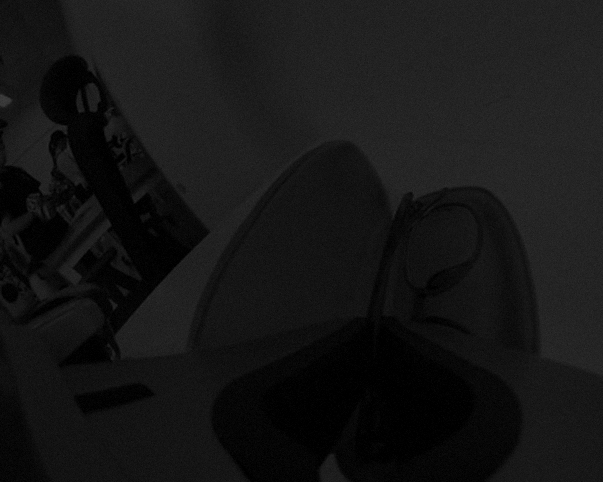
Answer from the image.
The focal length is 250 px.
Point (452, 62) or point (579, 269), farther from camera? point (452, 62)
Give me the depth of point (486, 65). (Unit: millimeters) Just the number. 136
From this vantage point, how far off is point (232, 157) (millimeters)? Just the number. 614
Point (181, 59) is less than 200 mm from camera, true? No.
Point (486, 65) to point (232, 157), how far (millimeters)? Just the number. 585
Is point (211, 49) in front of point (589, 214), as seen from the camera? No.
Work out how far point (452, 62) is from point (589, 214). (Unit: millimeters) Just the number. 181
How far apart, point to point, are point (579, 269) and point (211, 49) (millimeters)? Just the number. 636
